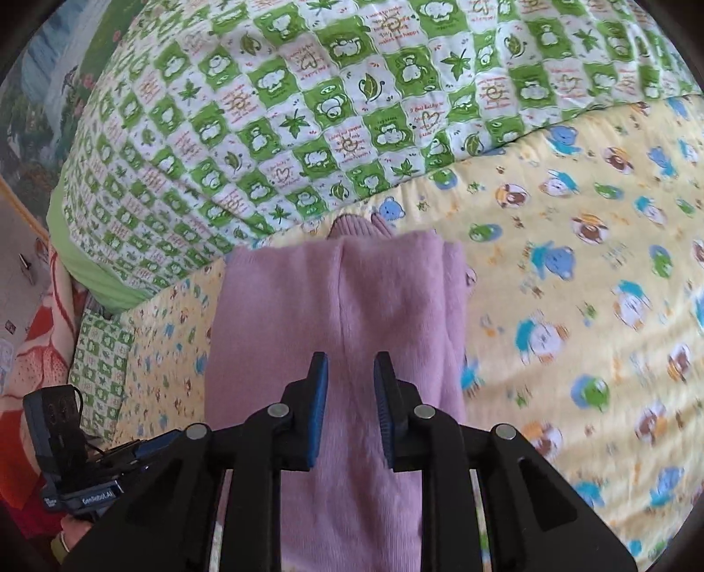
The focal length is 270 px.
Q1. depth of the surface at <502, 249>
Answer in metres.
A1. 0.180 m.

Q2. the depth at the green quilt at <308, 110> in metres?
A2. 0.211 m.

Q3. The surface at <250, 222> is how far from the camera in metres?
A3. 0.335 m.

Q4. depth of the surface at <287, 354>
Answer in metres.
A4. 0.202 m.

Q5. distance from the surface at <250, 222> to the surface at <441, 420> in metres?
A5. 0.334 m.

